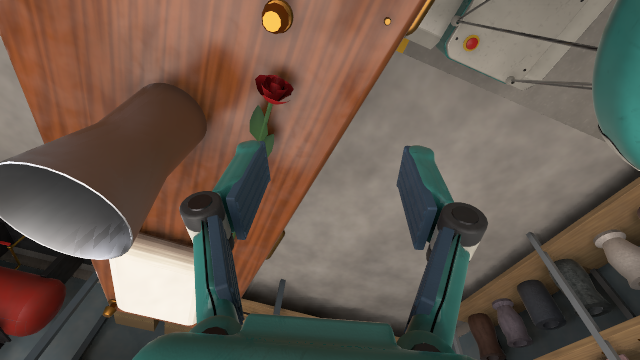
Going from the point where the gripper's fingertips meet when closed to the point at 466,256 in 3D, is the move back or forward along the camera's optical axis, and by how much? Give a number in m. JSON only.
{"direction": "back", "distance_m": 0.044}

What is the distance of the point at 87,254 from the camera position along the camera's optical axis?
0.283m

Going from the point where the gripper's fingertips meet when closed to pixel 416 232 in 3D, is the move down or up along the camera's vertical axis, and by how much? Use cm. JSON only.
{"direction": "down", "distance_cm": 2.4}

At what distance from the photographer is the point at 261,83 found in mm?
328

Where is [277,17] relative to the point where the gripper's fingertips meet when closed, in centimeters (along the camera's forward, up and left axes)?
(14.4, 16.1, 4.9)

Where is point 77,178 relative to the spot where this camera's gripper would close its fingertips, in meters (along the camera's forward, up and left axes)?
(0.080, -0.002, 0.194)

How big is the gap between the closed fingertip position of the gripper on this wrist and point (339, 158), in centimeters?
129.3

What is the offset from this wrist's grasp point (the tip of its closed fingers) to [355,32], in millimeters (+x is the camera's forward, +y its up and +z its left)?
(181, 165, -34)

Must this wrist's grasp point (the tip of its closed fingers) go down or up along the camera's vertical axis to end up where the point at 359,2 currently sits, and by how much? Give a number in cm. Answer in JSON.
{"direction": "up", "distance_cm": 18.8}

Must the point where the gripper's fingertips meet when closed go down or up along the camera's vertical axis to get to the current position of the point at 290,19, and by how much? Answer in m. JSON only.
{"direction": "up", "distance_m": 0.175}

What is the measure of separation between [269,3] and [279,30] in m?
0.040

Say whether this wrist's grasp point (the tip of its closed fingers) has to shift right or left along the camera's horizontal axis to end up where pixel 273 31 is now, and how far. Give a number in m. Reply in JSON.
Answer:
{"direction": "left", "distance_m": 0.054}

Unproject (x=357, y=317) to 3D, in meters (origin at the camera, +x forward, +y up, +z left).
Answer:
(2.439, -1.204, -0.328)

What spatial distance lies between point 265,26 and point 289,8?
0.040m

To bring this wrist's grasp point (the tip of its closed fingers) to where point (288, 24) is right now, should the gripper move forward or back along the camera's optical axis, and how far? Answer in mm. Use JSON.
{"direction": "forward", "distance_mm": 163}

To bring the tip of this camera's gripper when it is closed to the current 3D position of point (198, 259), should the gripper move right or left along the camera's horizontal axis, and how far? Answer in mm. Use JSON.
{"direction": "left", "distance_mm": 46}

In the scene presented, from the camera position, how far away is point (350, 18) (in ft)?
1.015

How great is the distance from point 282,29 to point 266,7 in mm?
25

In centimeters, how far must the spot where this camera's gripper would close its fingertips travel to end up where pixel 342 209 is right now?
152.2

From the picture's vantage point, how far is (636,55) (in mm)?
275
